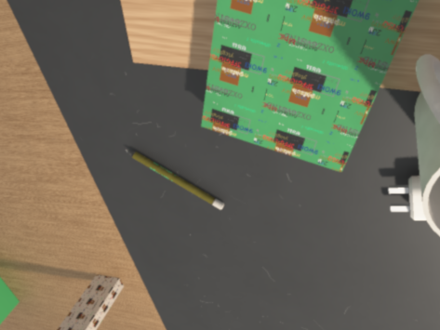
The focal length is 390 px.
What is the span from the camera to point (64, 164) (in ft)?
4.874

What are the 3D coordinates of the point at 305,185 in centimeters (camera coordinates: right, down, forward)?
(8.7, 2.1, 39.3)

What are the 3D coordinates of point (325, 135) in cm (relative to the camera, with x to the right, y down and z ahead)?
(8.7, -2.5, 32.1)

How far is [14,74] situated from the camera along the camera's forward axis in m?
1.294

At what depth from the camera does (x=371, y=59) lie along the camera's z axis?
10.69 inches

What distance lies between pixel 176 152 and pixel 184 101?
66mm

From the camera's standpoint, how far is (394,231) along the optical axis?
1.278 feet

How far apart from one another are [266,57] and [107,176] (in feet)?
0.899

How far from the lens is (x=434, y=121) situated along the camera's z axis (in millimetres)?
246

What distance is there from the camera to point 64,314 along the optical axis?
2311 millimetres

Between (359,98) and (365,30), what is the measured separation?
5.1cm

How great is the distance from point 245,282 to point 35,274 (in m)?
1.920

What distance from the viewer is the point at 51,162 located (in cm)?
150.8

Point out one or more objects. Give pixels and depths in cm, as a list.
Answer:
- book [310, 36]: 27.7 cm
- pen [176, 179]: 44.1 cm

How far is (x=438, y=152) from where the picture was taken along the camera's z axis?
0.221 m
